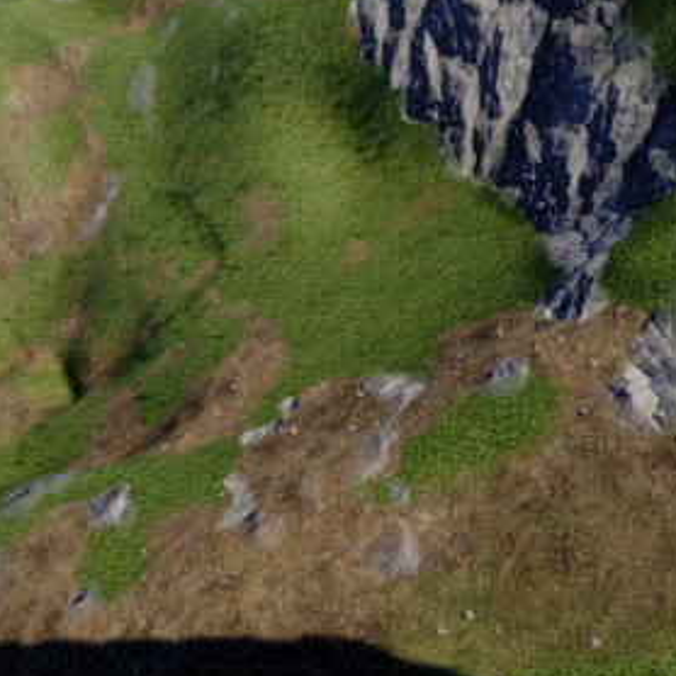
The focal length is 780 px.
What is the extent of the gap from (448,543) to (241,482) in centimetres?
704

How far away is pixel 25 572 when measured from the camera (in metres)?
24.1

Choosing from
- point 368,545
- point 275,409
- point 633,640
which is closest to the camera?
point 633,640

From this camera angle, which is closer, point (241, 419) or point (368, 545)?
point (368, 545)

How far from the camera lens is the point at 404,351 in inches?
1174

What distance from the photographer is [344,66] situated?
42877mm

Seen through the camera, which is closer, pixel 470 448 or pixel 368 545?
pixel 368 545

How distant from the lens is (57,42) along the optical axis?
51553 mm

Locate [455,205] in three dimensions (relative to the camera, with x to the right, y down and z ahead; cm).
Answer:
(492, -592, 3661)

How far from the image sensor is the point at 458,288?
105 feet

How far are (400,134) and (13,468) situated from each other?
25.0 m

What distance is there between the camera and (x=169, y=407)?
108 feet

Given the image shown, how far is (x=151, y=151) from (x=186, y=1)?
12.2 m

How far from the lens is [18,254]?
44.8m

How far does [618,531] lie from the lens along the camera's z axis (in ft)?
66.3

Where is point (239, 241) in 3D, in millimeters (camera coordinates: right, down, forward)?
(-5157, -4824, 38978)

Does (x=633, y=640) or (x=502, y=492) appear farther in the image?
(x=502, y=492)

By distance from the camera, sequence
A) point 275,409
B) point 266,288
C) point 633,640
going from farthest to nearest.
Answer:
point 266,288 → point 275,409 → point 633,640

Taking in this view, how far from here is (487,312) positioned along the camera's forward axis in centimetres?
2970

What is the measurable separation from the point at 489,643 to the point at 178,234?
28001 millimetres

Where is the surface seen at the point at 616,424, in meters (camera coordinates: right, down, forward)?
(7.01, 2.27, 22.28)

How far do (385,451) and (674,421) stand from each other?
754 centimetres

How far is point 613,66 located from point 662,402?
17.1 metres
